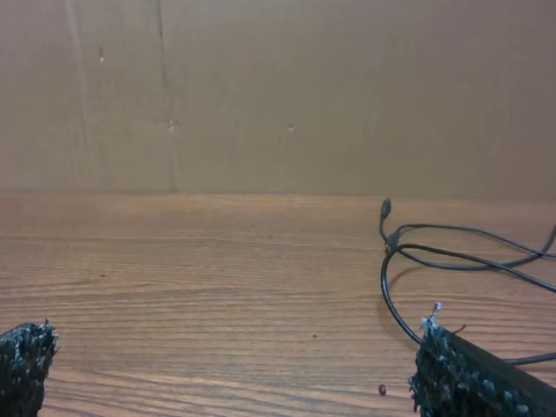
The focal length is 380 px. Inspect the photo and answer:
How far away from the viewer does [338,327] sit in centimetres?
36.1

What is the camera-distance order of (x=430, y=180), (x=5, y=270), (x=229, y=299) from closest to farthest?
(x=229, y=299) → (x=5, y=270) → (x=430, y=180)

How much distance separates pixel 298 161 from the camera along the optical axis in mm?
615

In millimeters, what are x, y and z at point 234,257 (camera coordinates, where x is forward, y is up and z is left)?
(462, -61, 55)

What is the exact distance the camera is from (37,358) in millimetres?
84

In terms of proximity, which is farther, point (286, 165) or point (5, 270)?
point (286, 165)

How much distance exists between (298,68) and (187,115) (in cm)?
18.5

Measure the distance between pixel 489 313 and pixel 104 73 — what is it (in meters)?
0.59

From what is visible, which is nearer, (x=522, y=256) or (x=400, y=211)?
(x=522, y=256)

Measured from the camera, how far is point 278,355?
326 millimetres

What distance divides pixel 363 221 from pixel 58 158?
517mm

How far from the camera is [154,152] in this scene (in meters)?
0.61

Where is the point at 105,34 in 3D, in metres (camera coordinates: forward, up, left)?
(0.535, 0.262, 0.258)

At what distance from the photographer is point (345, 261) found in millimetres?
461

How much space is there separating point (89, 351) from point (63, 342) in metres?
0.03

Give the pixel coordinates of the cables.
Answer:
(386, 284)

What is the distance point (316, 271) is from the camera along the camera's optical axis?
0.44 metres

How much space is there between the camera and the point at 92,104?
0.58m
